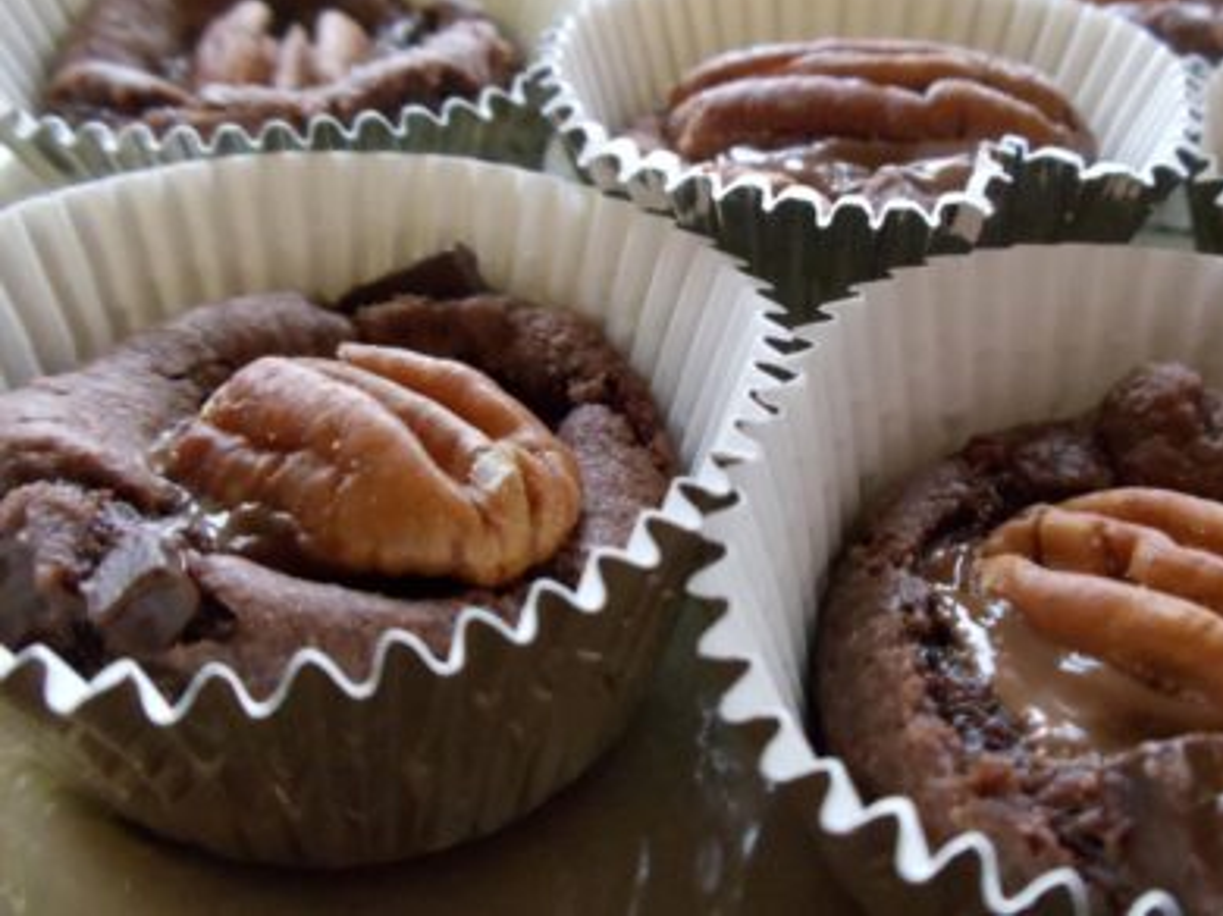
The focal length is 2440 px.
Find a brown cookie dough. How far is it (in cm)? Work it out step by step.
Pixel: (264, 42)
Endpoints: (64, 48), (509, 42)
Apparent size = √((509 - 64)² + (48 - 42)²) = 445 px
Actual size ≈ 3.4 cm
Distance from the camera = focal length · actual size / apparent size = 2440 · 3.4 / 445 = 18.6 cm
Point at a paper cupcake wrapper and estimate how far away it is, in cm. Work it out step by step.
Pixel: (870, 4)
Endpoints: (544, 86), (1190, 136)
Apparent size = √((1190 - 544)² + (136 - 86)²) = 648 px
Actual size ≈ 4.9 cm
Distance from the camera = focal length · actual size / apparent size = 2440 · 4.9 / 648 = 18.5 cm
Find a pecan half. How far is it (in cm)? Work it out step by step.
Pixel: (863, 98)
Endpoints: (672, 98), (1067, 101)
Apparent size = √((1067 - 672)² + (101 - 98)²) = 395 px
Actual size ≈ 2.8 cm
Distance from the camera = focal length · actual size / apparent size = 2440 · 2.8 / 395 = 17.3 cm
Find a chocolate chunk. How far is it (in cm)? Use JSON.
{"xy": [421, 280], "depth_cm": 15.9}
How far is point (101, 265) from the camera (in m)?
0.159
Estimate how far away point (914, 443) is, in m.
0.155
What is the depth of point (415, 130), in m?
0.174
